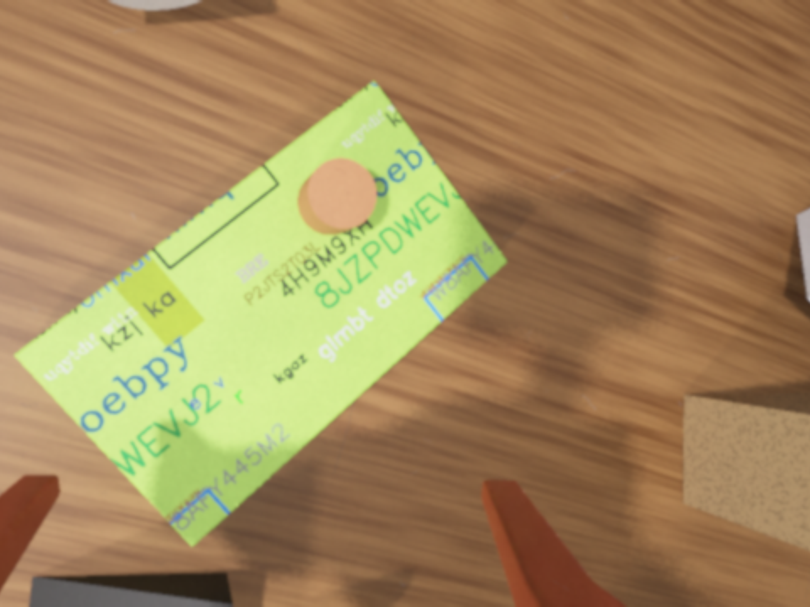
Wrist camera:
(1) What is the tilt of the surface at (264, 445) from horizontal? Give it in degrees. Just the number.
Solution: 0
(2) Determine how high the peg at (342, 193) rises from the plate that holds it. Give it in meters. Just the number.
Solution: 0.014
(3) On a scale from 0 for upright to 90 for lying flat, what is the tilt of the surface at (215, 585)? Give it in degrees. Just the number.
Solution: 0
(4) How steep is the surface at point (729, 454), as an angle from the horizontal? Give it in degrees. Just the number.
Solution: 90
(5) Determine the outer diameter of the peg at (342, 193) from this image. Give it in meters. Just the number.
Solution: 0.017
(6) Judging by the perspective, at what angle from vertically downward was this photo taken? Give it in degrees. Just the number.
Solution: 21
